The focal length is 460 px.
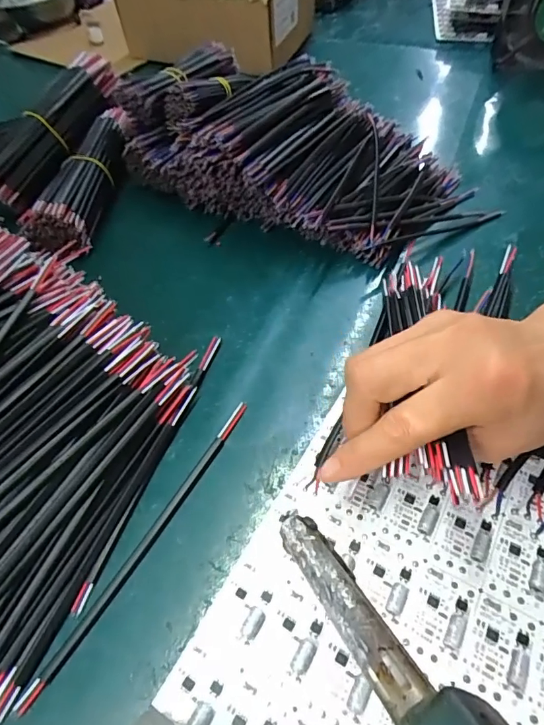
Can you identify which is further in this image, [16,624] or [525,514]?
[525,514]

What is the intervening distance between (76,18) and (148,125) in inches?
16.91

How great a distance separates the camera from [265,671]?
0.19 m

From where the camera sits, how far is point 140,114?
1.381ft

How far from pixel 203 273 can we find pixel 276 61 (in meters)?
0.41

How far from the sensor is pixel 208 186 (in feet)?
1.22

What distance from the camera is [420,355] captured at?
0.20 m

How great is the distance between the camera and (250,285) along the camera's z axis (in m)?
0.35

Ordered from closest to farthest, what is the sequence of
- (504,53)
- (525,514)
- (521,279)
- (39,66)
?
(525,514), (521,279), (504,53), (39,66)

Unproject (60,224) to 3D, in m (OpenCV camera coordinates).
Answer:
(-0.164, -0.107, 0.358)

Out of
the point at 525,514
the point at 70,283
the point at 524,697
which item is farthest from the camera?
the point at 70,283

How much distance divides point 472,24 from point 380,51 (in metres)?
0.12

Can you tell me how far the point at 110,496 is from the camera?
23.9 centimetres

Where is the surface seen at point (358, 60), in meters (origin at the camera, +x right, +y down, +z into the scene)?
(0.109, -0.380, 0.581)

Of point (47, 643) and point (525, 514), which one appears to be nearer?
point (47, 643)

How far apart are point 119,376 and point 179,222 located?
0.639 feet

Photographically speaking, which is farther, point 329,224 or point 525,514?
point 329,224

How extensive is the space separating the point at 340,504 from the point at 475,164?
356mm

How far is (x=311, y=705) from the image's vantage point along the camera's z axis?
0.18 metres

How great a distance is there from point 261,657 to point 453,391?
0.455 feet

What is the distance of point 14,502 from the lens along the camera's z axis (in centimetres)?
22.1

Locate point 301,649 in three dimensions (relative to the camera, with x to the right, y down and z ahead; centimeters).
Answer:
(1.2, 12.0, 19.3)

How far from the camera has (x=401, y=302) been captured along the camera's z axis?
0.31 metres
